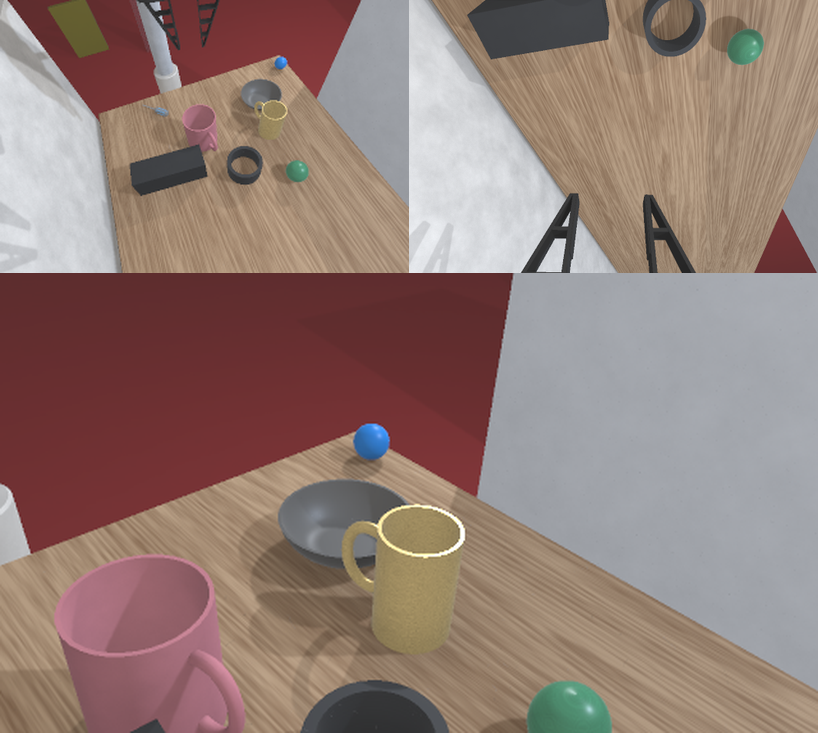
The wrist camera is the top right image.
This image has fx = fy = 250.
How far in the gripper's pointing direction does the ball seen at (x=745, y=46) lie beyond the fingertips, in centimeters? approximately 34.1 cm
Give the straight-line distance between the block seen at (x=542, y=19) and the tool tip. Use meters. approximately 0.333 m
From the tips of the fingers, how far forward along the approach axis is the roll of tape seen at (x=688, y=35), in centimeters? approximately 37.0 cm
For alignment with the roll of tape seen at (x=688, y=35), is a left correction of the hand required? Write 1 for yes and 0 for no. 0
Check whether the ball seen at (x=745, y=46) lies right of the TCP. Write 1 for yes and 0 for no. 1
